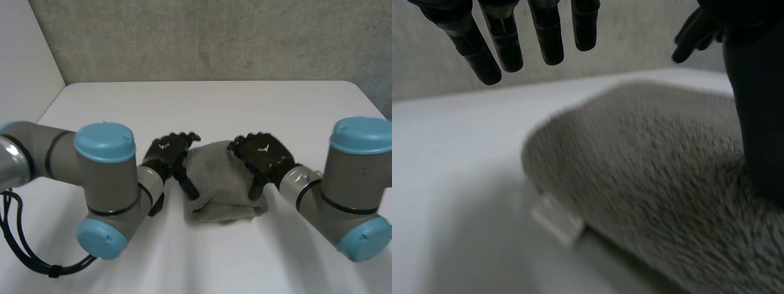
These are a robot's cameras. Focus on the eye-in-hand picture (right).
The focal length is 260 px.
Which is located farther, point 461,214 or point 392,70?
point 392,70

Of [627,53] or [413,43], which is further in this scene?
[627,53]

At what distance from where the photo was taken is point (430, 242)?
18.6cm

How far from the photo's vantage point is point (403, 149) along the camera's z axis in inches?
12.78

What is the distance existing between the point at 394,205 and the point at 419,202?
0.02 m

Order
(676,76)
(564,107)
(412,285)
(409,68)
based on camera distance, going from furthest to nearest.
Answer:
(676,76) > (409,68) > (564,107) > (412,285)

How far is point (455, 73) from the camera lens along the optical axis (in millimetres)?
587

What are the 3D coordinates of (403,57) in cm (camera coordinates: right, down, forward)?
(-37.4, -18.0, 53.3)

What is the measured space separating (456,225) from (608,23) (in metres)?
0.68

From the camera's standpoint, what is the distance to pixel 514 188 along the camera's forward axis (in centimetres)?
24.4

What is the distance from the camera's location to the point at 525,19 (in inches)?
24.42

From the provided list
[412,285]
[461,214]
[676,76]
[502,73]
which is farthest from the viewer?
[676,76]

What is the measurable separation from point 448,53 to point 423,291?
0.54m

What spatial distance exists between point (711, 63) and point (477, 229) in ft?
3.09

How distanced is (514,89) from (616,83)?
0.850ft

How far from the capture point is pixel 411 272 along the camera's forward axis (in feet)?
0.54

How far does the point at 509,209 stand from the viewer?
0.713 feet

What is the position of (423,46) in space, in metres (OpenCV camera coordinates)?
(-0.339, -0.208, 0.543)

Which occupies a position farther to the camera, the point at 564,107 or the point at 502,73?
the point at 502,73

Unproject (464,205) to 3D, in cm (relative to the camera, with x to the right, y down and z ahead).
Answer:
(-10.4, 4.9, 22.2)

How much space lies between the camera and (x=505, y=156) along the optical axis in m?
0.30

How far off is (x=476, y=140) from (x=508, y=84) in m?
0.35

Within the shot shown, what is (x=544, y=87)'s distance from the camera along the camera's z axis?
25.63 inches
